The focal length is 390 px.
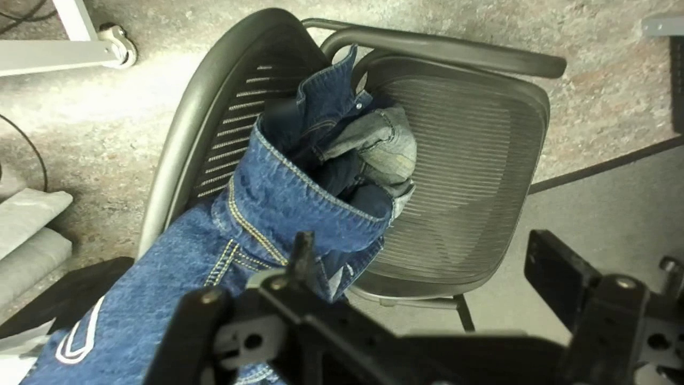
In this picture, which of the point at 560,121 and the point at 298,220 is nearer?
the point at 298,220

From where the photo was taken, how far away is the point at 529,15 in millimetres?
1145

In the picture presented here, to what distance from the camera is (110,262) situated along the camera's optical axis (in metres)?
1.324

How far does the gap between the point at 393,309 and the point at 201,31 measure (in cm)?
114.4

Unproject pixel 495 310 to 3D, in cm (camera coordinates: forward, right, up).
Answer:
(154.6, 59.8, -46.0)

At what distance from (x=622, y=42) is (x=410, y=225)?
91.1 cm

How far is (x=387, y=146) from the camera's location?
59.2 centimetres

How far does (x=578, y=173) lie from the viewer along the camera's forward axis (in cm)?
133.8

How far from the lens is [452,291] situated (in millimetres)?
904

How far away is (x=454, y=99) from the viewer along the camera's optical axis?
77.6 centimetres

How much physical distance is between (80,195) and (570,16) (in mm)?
1605

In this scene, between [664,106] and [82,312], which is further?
[664,106]

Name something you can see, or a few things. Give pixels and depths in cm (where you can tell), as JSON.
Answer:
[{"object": "bare mesh seat", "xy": [465, 171]}, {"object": "blue denim jacket", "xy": [299, 205], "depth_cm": 28.3}, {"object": "dark mesh chair", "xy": [179, 139]}]

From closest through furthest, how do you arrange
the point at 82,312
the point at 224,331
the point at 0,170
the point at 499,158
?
1. the point at 224,331
2. the point at 499,158
3. the point at 82,312
4. the point at 0,170

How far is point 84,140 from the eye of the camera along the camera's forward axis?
1.206 meters

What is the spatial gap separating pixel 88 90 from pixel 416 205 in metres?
1.010

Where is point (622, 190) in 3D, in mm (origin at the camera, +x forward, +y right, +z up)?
(1362, 967, 12)

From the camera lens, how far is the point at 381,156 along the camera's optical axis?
615 mm
